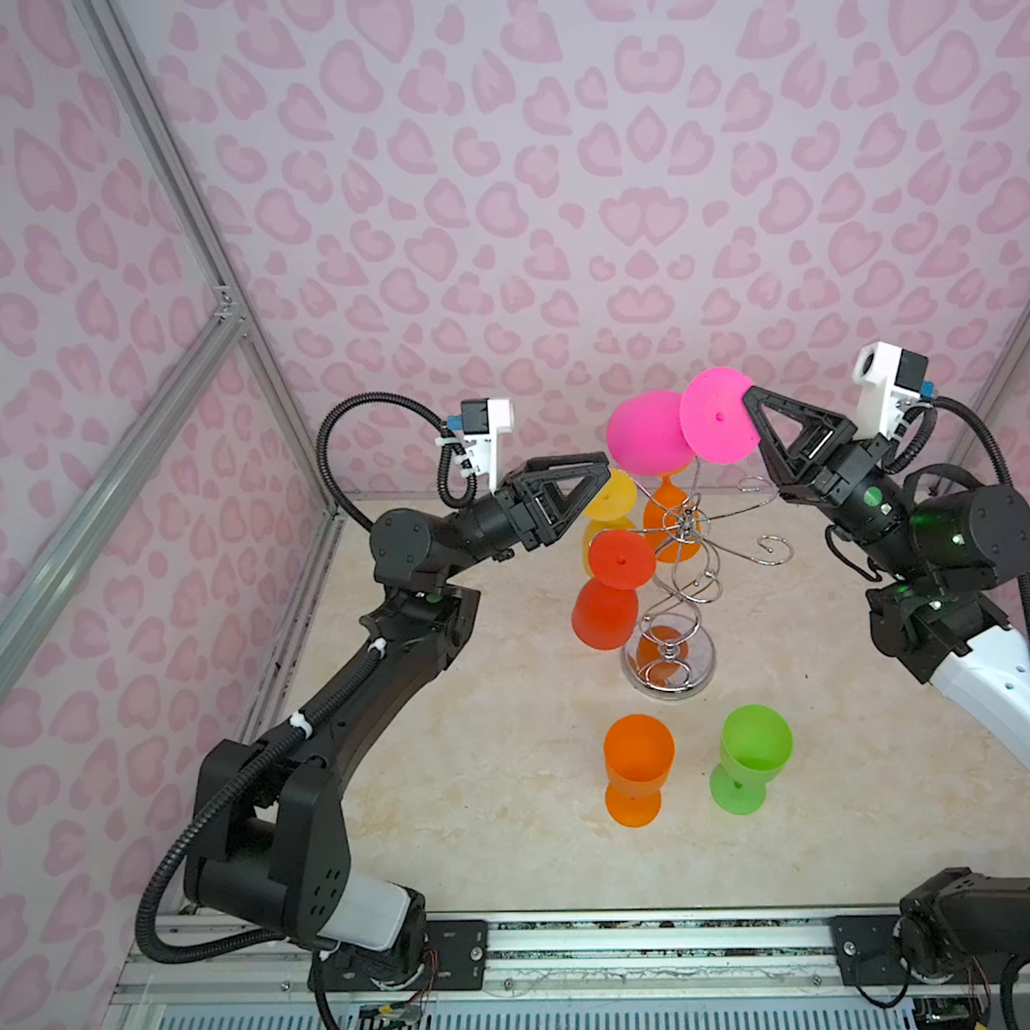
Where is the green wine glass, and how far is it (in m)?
(756, 742), 0.798 m
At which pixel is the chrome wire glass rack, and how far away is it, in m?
(670, 657), 0.986 m
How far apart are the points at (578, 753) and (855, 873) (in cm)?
38.8
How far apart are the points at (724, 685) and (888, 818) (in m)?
0.28
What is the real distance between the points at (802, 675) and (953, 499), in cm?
57.2
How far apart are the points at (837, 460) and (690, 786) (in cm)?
53.5
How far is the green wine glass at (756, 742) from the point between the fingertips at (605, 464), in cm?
41.3
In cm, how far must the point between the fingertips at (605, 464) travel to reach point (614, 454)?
3.6
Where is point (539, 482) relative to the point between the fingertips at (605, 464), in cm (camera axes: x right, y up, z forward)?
-5.9, -2.2, -4.9
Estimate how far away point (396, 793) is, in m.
0.87
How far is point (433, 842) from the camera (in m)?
0.83
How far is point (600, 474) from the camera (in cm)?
58.6
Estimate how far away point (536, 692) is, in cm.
97.0
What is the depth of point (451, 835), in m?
0.84
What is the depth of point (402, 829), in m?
0.84
